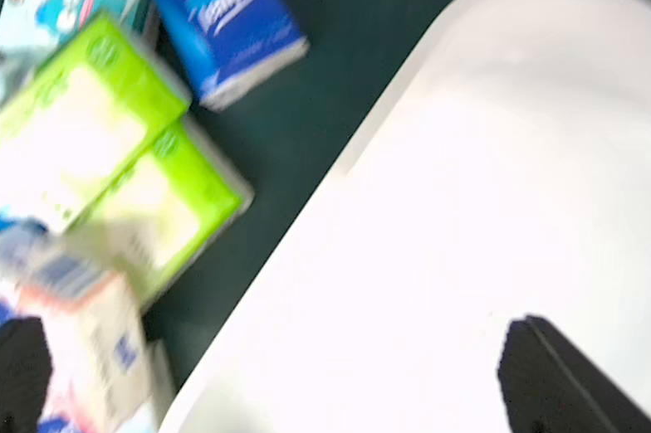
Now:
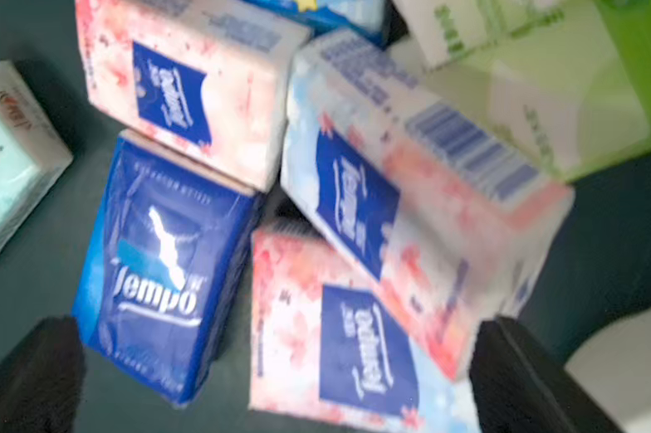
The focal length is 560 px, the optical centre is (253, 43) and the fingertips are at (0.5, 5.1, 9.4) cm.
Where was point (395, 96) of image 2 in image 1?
[30, 260]
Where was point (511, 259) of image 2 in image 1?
[88, 330]
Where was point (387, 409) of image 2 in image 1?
out of view
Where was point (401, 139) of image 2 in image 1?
[25, 284]
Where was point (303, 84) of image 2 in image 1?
out of view
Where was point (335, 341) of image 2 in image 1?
out of view
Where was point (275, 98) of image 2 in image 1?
out of view
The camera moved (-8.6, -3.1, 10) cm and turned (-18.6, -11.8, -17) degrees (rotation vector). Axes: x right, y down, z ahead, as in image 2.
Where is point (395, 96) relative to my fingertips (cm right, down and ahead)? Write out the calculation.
Same point in image 1: (30, 260)
Lens distortion: small
With the camera's turn undone = (30, 260) rotated by (18.6, 11.8, 17) degrees = (140, 14)
Disparity in x = 140 − 395 = -255 px
Pixels from centre = 140 − 253 = -113 px
Depth = (focal length × move right − pixels from centre × move ahead) / disparity = (560 × (-8.6) − (-113) × 10) / (-255) = (-4816 − (-1130)) / (-255) = -3686 / (-255) = 14.5 cm
Right of the camera = (x − centre x) × depth / focal length = (395 − 253) × 14.5 / 560 = 3.7 cm
Down from the camera = (y − centre y) × depth / focal length = (96 − 43) × 14.5 / 560 = 1.4 cm
From the fingertips = (right, down, depth) − fingertips = (3.7, 1.4, 14.5) − (0.5, 5.1, 9.4) = (3.2, -3.7, 5.1) cm
If I closed now, would that point be between the fingertips? no
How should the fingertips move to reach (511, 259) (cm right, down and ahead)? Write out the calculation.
Same point in image 1: (88, 330)
Lens distortion: small
With the camera's turn undone = (88, 330) rotated by (18.6, 11.8, 17) degrees = (175, 86)
Disparity in x = 175 − 511 = -336 px
Pixels from centre = 175 − 253 = -78 px
Depth = (focal length × move right − pixels from centre × move ahead) / disparity = (560 × (-8.6) − (-78) × 10) / (-336) = (-4816 − (-780)) / (-336) = -4036 / (-336) = 12.0 cm
Right of the camera ≈ 5.5 cm
Down from the camera ≈ 4.3 cm
From the fingertips = (right, down, depth) − fingertips = (5.5, 4.3, 12.0) − (0.5, 5.1, 9.4) = (5.0, -0.8, 2.6) cm
If I closed now, would that point be between the fingertips? no
